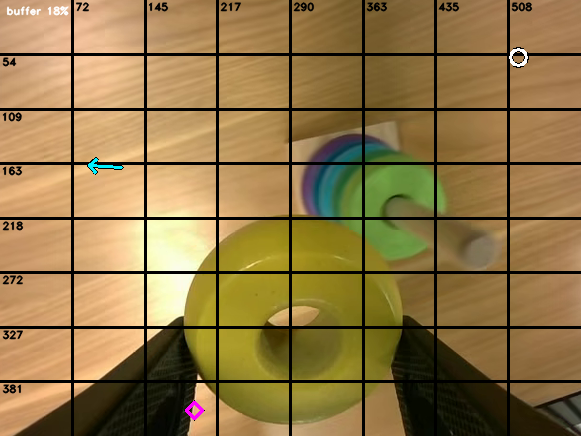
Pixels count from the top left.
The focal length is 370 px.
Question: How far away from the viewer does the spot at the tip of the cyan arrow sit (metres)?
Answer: ~0.278 m

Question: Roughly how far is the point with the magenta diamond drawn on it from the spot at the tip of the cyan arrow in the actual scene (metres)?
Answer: ~0.228 m

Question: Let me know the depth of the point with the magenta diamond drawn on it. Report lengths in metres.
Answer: ~0.332 m

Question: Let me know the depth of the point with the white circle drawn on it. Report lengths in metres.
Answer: ~0.291 m

